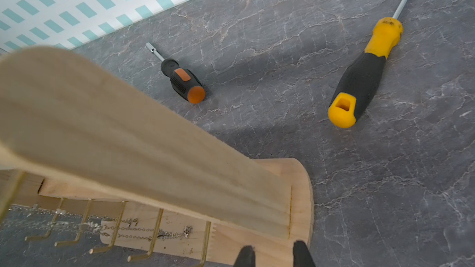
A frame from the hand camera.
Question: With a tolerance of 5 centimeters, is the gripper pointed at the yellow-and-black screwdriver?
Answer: No.

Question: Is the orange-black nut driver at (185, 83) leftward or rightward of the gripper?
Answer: Left.

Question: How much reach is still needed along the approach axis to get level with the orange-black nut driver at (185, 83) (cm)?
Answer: Roughly 22.8 centimeters.

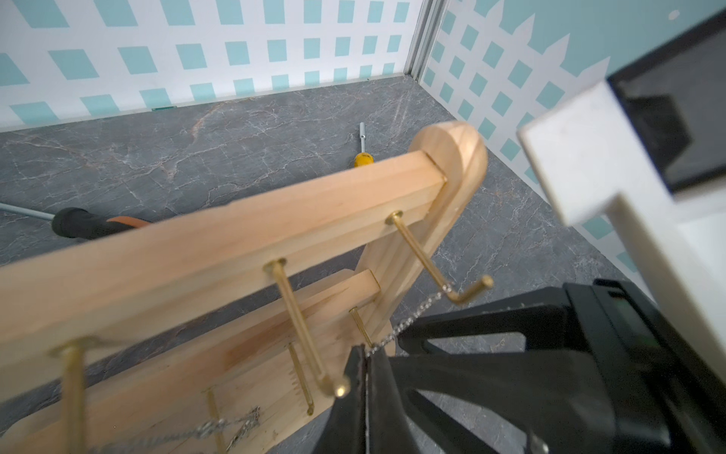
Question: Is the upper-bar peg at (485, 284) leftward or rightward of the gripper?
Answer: Right.

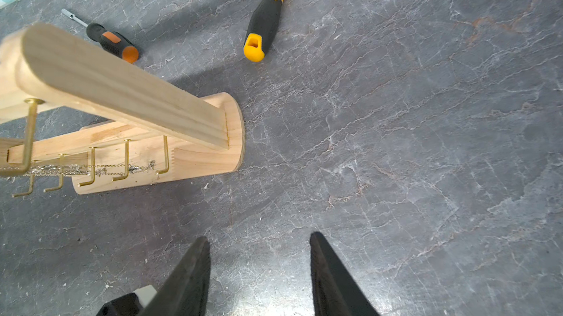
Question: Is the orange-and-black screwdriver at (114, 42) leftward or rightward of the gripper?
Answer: Left.

